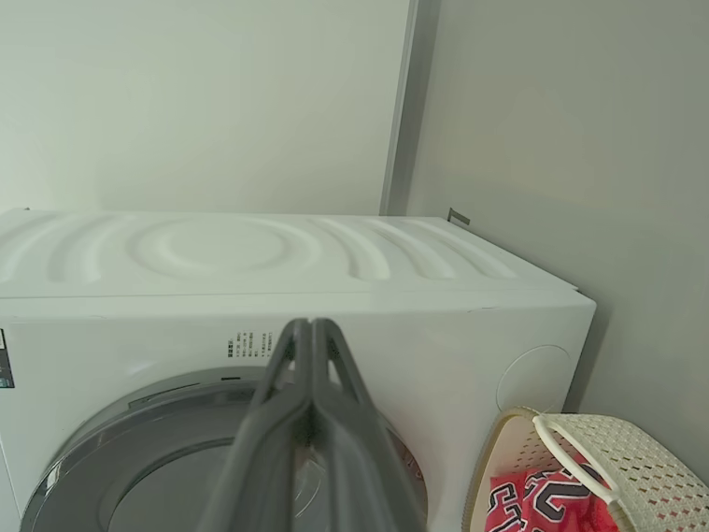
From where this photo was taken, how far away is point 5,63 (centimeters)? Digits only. 82.1
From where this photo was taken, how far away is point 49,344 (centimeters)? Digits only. 40.4
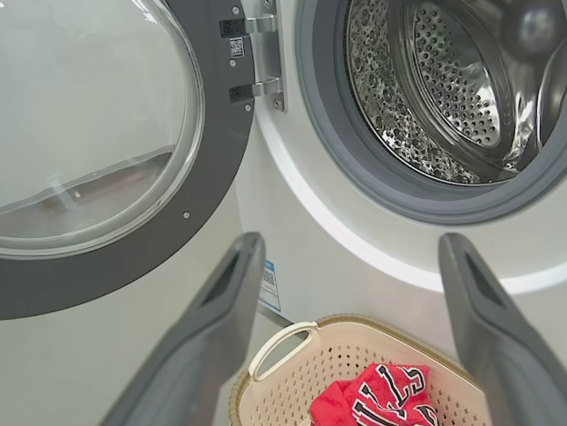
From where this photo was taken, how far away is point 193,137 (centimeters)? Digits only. 48.1
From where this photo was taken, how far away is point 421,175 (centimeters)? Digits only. 49.9
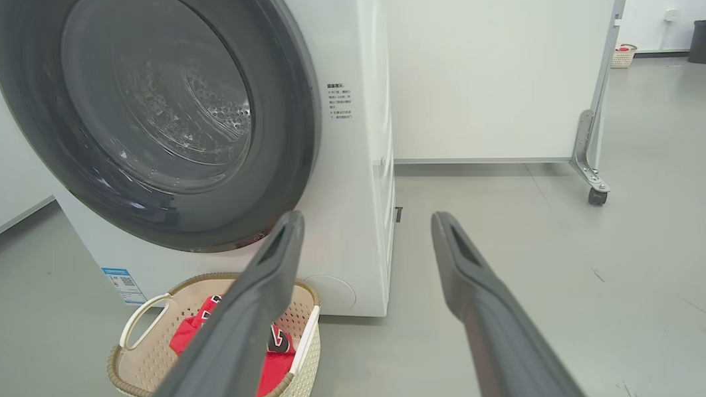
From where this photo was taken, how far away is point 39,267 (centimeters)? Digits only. 92.0
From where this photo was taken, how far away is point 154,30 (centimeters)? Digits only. 43.7
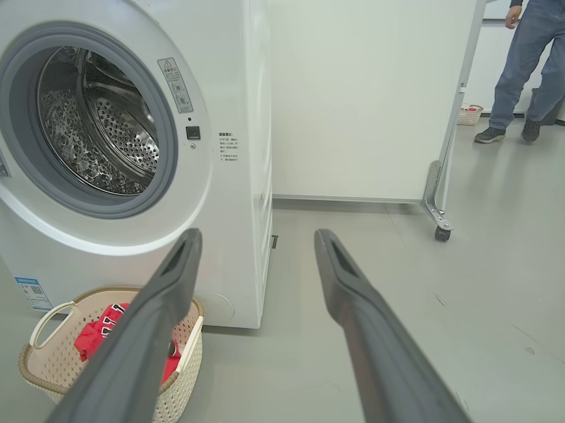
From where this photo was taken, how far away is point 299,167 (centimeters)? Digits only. 110.5
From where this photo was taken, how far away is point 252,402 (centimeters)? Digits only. 49.9
